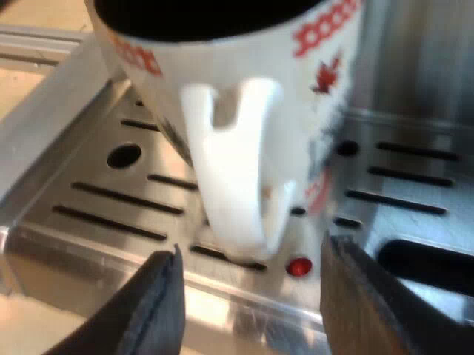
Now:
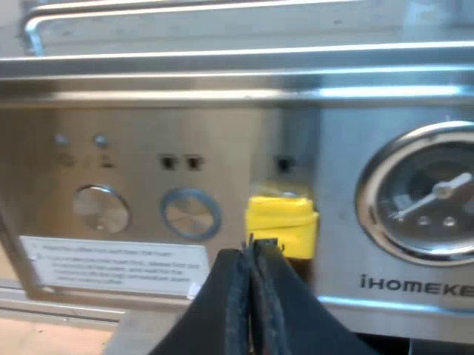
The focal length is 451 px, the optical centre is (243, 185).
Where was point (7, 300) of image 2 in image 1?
out of view
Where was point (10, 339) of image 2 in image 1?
out of view
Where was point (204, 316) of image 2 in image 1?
on the gripper
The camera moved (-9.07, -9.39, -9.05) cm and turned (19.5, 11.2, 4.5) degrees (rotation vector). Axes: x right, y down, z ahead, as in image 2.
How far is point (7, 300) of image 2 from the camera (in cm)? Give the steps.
In image 1: out of view, so can't triangulate
Depth by eye ~ 50.4 cm
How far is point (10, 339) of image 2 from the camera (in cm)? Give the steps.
In image 1: out of view, so can't triangulate
Depth by eye ~ 47.0 cm
